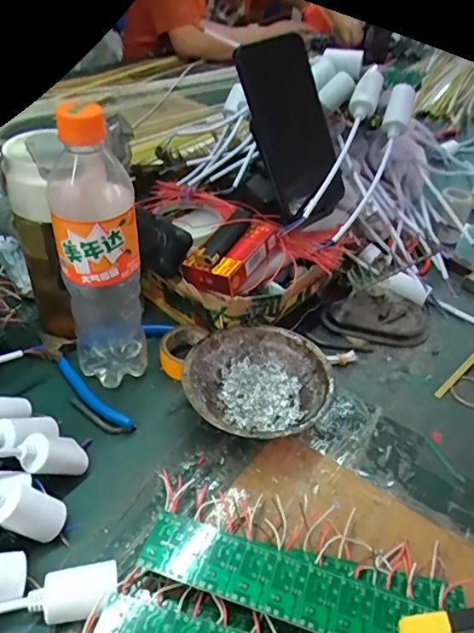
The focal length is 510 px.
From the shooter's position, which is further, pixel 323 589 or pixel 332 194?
pixel 332 194

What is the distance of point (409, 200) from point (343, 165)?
125mm

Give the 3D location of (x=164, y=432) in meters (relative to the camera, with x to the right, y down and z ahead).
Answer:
(-0.061, 0.099, 0.430)

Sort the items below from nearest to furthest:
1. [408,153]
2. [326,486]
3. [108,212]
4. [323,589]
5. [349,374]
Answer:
[323,589] < [108,212] < [326,486] < [349,374] < [408,153]

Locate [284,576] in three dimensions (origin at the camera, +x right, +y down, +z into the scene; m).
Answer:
(0.029, 0.160, 0.312)

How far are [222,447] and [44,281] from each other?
224 millimetres

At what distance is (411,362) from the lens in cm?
51.4

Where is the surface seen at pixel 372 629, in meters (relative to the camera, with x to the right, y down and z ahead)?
(0.079, 0.181, 0.293)

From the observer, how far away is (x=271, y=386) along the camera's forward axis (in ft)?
1.520

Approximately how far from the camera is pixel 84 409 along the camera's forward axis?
43.6 centimetres

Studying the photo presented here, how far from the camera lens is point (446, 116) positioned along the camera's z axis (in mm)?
1092

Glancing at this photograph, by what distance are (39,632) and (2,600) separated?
1.22 inches

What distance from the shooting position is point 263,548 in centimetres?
32.4

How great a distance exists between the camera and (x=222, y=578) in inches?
12.17

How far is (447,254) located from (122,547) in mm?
486

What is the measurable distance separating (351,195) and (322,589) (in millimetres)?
418

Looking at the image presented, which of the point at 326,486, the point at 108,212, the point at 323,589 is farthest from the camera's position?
the point at 326,486

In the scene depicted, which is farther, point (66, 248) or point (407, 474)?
point (407, 474)

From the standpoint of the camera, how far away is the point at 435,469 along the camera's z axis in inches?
16.63

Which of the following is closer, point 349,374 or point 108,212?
point 108,212

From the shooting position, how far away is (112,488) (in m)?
0.388

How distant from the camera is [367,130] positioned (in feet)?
1.773

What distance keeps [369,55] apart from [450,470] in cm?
136.9
